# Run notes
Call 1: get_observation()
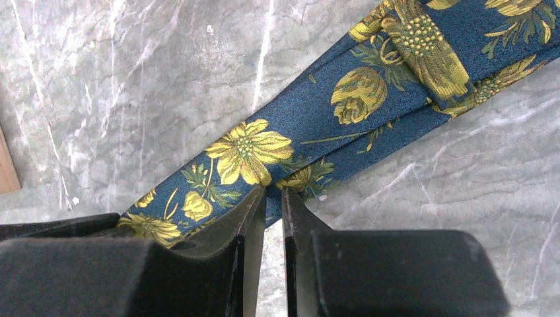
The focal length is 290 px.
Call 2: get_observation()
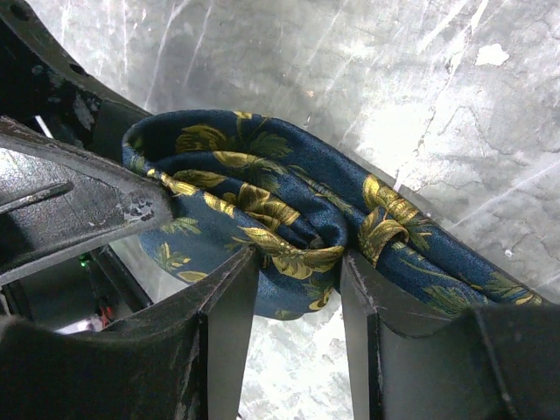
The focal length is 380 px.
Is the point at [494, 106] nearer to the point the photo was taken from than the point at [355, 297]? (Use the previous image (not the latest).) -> no
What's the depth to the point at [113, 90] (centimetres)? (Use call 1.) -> Maybe 18.8 centimeters.
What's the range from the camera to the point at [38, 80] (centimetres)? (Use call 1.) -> About 21.4 centimeters.
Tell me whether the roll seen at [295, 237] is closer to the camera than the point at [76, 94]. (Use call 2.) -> yes
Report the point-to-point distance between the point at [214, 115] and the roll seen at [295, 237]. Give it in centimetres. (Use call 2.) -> approx 6.0 centimeters
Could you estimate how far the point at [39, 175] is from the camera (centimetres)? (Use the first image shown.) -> The depth is 23.7 centimeters.
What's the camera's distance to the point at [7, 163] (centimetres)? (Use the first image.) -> Maybe 24.2 centimeters.
